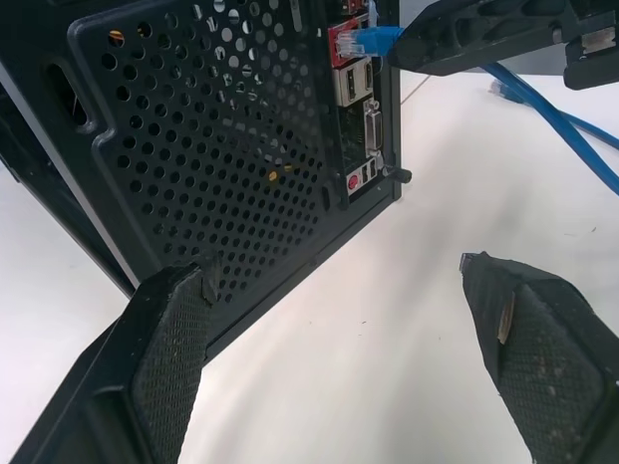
Question: distance camera pixel (485,243)
[millimetres] Answer in JSON.
Answer: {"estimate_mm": 245}

Question: distance camera pixel (293,288)
[millimetres] Answer in JSON.
Answer: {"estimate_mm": 236}

Question: distance camera pixel (91,42)
[millimetres] Answer in JSON.
Answer: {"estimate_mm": 119}

Question: distance camera pixel (586,222)
[millimetres] Answer in JSON.
Answer: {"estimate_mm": 244}

Question: distance camera pixel (430,456)
[millimetres] Answer in JSON.
Answer: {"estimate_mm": 155}

Question: distance camera pixel (125,348)
[millimetres] Answer in JSON.
Answer: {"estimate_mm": 63}

